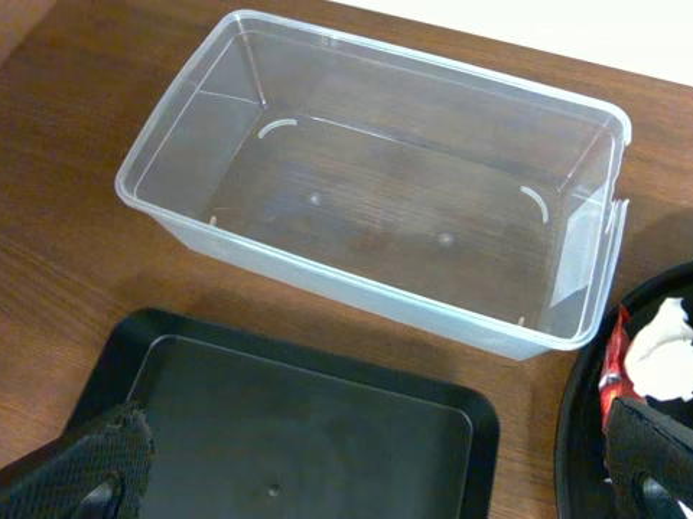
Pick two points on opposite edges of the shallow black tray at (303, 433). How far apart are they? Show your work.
Physical span ≈ 27.5 cm
Edge pixels: (82, 396), (489, 499)
Apparent span = sqrt((489 - 82)^2 + (499 - 396)^2) = 420 px
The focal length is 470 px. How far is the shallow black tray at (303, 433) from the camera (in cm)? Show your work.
Depth = focal length * physical span / apparent span = 470 * 27.5 / 420 = 30.8 cm
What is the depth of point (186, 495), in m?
0.314
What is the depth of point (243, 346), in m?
0.346
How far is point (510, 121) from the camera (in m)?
0.369
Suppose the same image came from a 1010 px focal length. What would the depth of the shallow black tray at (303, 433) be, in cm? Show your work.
Depth = focal length * physical span / apparent span = 1010 * 27.5 / 420 = 66.1 cm
